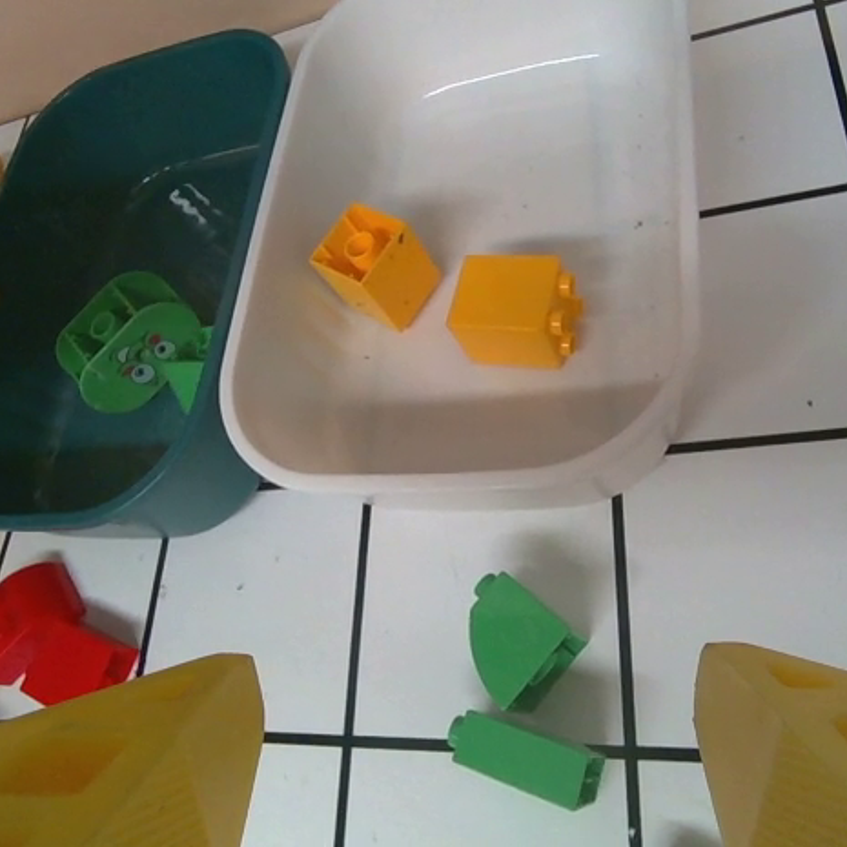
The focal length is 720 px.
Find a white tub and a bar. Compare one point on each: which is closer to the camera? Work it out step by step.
White tub: at (496, 142), depth ≈ 33.9 cm
Bar: at (527, 760), depth ≈ 20.5 cm
Depths: 20.5 < 33.9
Closer: bar
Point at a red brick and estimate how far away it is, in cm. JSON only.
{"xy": [37, 636], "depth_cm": 30.5}
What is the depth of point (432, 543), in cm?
27.5
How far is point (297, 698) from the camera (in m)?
0.269
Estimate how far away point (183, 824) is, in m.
0.070
